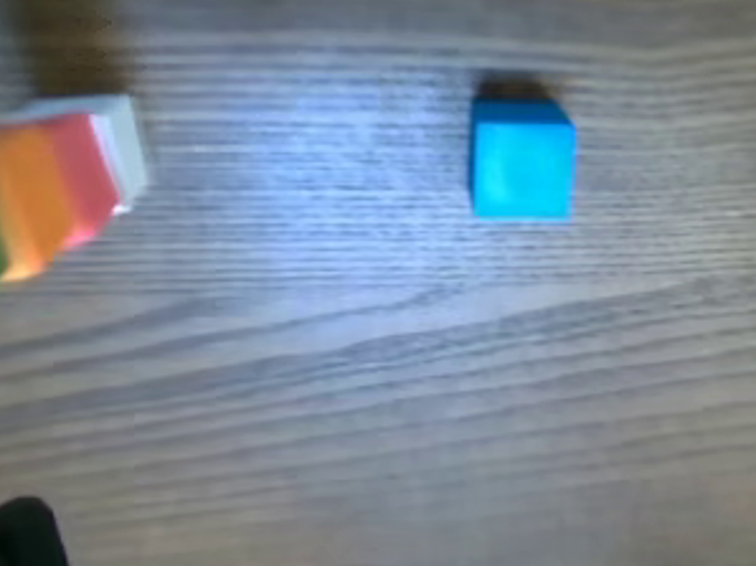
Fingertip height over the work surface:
159 millimeters
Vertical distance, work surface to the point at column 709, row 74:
0 millimeters
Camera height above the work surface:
236 millimeters
